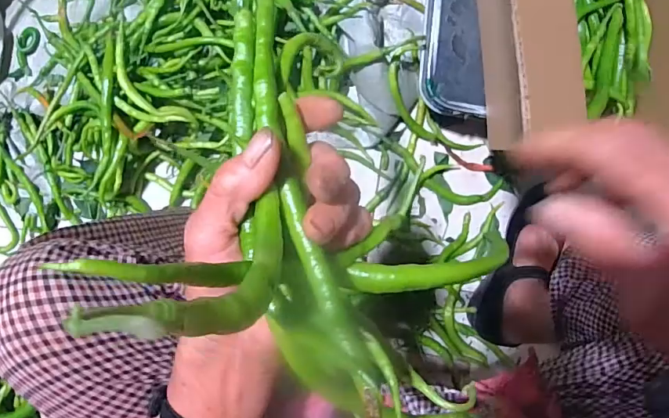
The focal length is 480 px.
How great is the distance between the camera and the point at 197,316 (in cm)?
14.1

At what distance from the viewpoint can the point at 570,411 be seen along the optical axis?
1.144 ft

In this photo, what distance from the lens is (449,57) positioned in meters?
0.541

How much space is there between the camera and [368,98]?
592mm

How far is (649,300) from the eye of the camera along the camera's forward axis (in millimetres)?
158

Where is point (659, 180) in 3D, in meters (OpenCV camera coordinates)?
(0.118, -0.014, 0.146)

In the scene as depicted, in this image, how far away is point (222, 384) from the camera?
254 mm

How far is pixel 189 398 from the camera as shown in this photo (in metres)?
0.256

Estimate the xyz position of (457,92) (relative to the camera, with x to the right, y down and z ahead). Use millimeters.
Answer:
(145, -142, 550)

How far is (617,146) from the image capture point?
161 millimetres

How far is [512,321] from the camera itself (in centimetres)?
57.6
